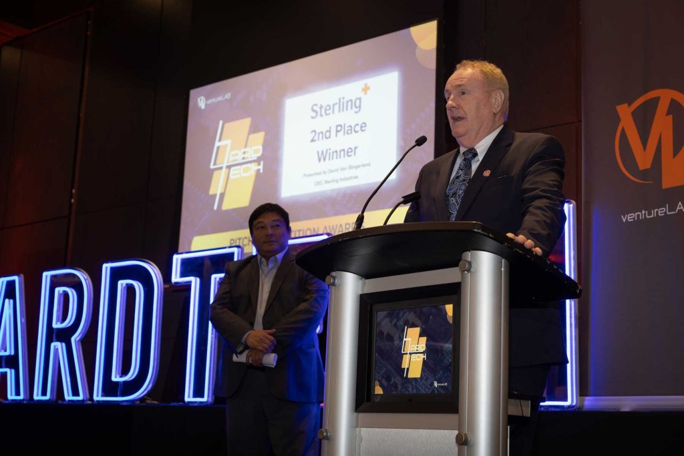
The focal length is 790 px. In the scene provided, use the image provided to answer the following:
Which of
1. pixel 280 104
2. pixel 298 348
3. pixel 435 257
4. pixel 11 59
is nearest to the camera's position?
pixel 435 257

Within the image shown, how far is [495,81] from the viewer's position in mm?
2123

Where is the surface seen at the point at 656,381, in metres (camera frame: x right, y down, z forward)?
(1.34, 0.65, 3.36)

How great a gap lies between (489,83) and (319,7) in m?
3.28

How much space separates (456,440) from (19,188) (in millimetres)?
6564

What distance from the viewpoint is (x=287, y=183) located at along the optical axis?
16.2 feet

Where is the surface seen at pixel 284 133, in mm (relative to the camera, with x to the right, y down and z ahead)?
(-370, -607, 5059)

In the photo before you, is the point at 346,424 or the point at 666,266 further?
the point at 666,266

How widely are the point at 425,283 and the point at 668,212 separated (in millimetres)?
2296

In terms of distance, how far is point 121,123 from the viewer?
6.32 metres

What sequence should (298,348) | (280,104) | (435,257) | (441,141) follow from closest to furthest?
(435,257)
(298,348)
(441,141)
(280,104)

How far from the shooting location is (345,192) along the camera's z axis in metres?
4.62

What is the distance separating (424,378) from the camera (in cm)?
153

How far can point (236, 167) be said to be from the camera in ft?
17.2

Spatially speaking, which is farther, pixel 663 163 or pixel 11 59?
pixel 11 59

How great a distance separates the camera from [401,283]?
160 cm

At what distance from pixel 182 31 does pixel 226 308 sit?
327cm

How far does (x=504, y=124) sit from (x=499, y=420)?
95 cm

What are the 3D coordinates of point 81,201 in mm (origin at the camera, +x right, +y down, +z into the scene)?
(-2119, -212, 6434)

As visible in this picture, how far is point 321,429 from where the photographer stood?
1611 mm

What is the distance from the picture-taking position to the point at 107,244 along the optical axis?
20.2ft

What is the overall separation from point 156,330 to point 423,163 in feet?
6.68

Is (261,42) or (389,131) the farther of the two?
(261,42)
